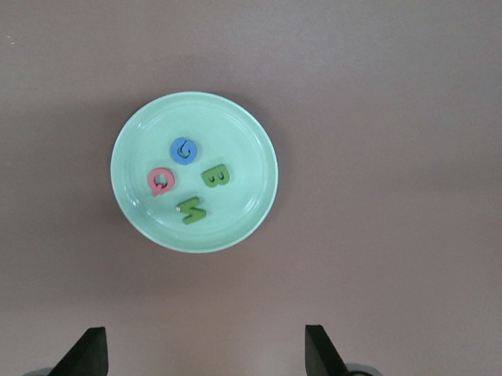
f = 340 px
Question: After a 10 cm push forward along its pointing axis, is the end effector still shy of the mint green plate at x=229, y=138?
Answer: Yep.

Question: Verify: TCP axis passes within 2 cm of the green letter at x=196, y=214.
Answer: Nope.

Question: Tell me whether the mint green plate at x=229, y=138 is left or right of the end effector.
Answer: Right.

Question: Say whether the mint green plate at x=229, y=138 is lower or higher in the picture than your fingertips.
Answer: Higher.

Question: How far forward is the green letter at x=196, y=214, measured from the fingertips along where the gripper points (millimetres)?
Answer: Around 276 mm.

